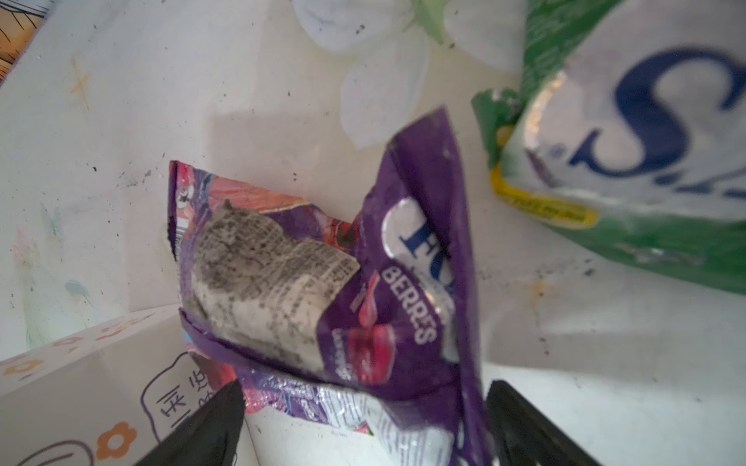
**Question:** To push the green packet located at (x=615, y=143) toward the purple packet located at (x=335, y=309), should I put my hand on the right or left side of the green packet located at (x=615, y=143), as seen from the camera?
**Answer:** right

**Question:** Suppose a robot labels objects in order along a horizontal pass, and the green packet located at (x=615, y=143) gets a later label than the purple packet located at (x=335, y=309). Did it start at the left or right?
**Answer:** left

**Question:** With y measured upward from the image's bottom edge, which of the green packet located at (x=615, y=143) or the purple packet located at (x=335, y=309) comes first when sorting by y descending?
**Answer:** the green packet

